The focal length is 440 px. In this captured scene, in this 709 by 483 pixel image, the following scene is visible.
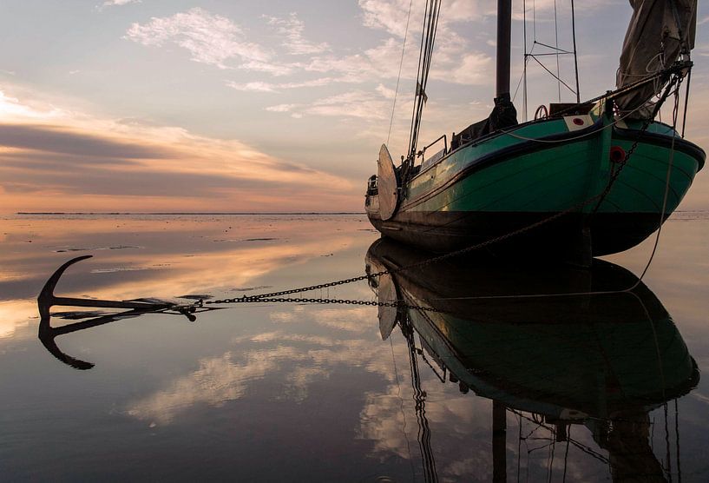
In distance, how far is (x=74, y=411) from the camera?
3.23 m

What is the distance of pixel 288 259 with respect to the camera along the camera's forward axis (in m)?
14.6

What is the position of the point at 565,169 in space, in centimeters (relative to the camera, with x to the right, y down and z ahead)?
(438, -149, 903)

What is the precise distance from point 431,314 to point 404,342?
4.44 feet

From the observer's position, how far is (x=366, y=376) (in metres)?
3.94

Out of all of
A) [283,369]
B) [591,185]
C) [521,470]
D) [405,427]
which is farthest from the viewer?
[591,185]

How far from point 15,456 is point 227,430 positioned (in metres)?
1.22

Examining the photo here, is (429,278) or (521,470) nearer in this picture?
(521,470)

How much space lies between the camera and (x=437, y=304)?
6840 millimetres

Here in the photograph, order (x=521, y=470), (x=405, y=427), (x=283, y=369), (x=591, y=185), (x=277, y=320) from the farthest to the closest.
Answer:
1. (x=591, y=185)
2. (x=277, y=320)
3. (x=283, y=369)
4. (x=405, y=427)
5. (x=521, y=470)

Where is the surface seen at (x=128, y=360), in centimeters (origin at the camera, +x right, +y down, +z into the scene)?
(-228, 121, 441)

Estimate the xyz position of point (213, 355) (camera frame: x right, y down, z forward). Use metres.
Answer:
(-1.48, 1.19, 4.55)

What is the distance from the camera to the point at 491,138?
383 inches

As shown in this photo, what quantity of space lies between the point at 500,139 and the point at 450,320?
536cm

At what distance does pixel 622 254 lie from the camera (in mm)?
16328

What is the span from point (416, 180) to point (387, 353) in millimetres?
10571

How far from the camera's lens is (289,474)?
92.1 inches

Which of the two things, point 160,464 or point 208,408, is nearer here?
point 160,464

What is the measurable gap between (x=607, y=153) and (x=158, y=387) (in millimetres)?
8966

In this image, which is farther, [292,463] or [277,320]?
[277,320]

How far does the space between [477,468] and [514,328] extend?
10.3 ft

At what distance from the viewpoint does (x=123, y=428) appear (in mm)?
2936

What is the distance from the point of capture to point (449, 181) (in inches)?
429
